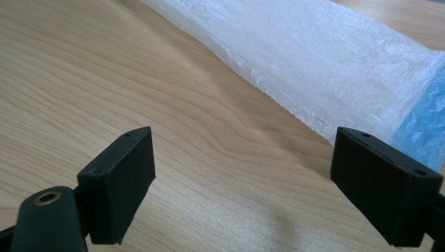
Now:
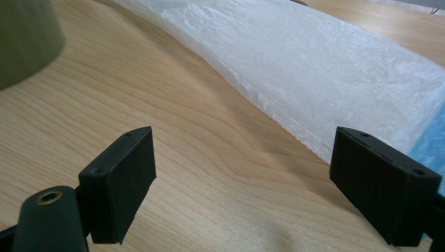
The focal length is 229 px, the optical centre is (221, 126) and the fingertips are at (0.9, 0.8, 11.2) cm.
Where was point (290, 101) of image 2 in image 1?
[283, 77]
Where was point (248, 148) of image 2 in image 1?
[240, 125]
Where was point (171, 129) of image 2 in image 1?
[161, 107]
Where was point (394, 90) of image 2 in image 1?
[383, 70]
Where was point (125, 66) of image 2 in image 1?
[111, 44]
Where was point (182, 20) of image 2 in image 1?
out of view
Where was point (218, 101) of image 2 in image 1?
[210, 80]
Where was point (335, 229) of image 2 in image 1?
[327, 201]
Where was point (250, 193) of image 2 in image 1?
[242, 169]
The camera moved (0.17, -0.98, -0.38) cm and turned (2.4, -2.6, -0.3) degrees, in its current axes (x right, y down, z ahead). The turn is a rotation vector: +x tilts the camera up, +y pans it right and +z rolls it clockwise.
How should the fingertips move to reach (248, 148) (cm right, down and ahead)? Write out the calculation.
In image 1: (240, 125)
Lens distortion: small
With the camera's turn undone = (240, 125) rotated by (-2.4, 2.6, 0.3) degrees = (251, 135)
Disparity in y = 135 - 148 = -13 px
Pixels from centre = 135 - 126 = 9 px
Depth = (focal length * move down - pixels from centre * move ahead) / disparity = (229 * (-0.98) - 9 * (-0.38)) / (-13) = (-224.42 - (-3.42)) / (-13) = -221 / (-13) = 17.0 cm
Right of the camera = (x - centre x) * depth / focal length = (248 - 221) * 17.0 / 229 = 2.0 cm
Down from the camera = (y - centre y) * depth / focal length = (148 - 126) * 17.0 / 229 = 1.6 cm
Offset = (right, down, depth) - fingertips = (2.0, 1.6, 17.0) - (0.9, 0.8, 11.2) = (1.1, 0.8, 5.8) cm
Between the fingers? no
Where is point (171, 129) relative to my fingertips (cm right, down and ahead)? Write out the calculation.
In image 1: (161, 107)
Lens distortion: small
With the camera's turn undone = (161, 107) rotated by (-2.4, 2.6, 0.3) degrees = (172, 117)
Disparity in y = 117 - 129 = -12 px
Pixels from centre = 117 - 126 = -9 px
Depth = (focal length * move down - pixels from centre * move ahead) / disparity = (229 * (-0.98) - (-9) * (-0.38)) / (-12) = (-224.42 - 3.42) / (-12) = -227.84 / (-12) = 19.0 cm
Right of the camera = (x - centre x) * depth / focal length = (171 - 221) * 19.0 / 229 = -4.1 cm
Down from the camera = (y - centre y) * depth / focal length = (129 - 126) * 19.0 / 229 = 0.2 cm
Offset = (right, down, depth) - fingertips = (-4.1, 0.2, 19.0) - (0.9, 0.8, 11.2) = (-5.0, -0.6, 7.8) cm
Between the fingers? no
